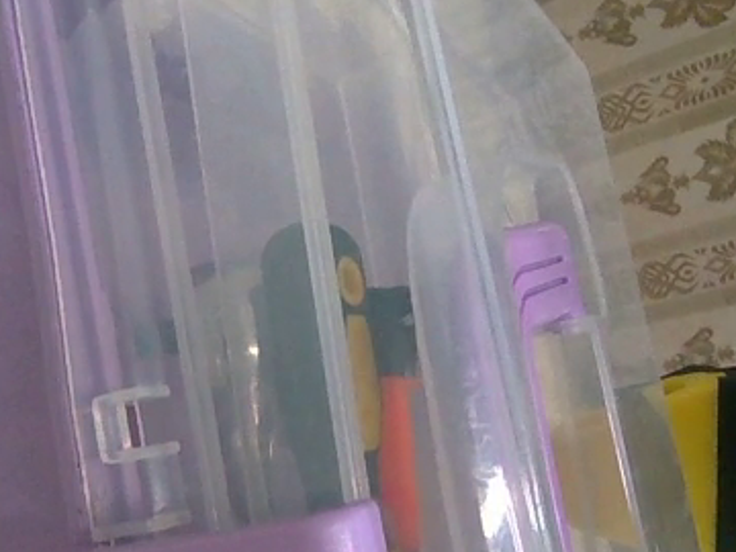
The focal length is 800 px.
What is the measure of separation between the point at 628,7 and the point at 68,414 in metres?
0.674

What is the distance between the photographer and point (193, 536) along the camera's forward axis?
9.3 centimetres

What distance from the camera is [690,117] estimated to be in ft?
2.198

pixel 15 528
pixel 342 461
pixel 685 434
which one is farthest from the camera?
pixel 685 434

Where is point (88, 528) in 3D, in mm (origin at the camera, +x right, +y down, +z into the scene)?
(-39, 36, 106)

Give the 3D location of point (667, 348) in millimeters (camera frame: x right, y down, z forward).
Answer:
(242, 61, 675)

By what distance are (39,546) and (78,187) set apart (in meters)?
0.056

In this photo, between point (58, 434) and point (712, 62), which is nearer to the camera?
point (58, 434)

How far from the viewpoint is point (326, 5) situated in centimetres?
11.3

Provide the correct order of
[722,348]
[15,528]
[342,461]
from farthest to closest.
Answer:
[722,348], [15,528], [342,461]

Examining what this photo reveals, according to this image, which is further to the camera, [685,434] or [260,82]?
[685,434]

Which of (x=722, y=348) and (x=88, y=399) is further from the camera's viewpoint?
(x=722, y=348)

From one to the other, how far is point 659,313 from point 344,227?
2.033 feet

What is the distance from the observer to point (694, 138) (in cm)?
66.8

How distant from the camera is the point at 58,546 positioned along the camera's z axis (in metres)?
0.114

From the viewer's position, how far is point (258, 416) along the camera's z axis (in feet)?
0.333

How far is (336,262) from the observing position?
0.346 ft

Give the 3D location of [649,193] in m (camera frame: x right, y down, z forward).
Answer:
(0.225, -0.065, 0.683)

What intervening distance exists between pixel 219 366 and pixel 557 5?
677mm

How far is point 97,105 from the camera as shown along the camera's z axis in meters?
0.115

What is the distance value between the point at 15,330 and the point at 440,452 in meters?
0.070

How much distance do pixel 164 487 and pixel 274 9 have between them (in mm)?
67

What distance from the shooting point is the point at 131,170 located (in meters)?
0.112
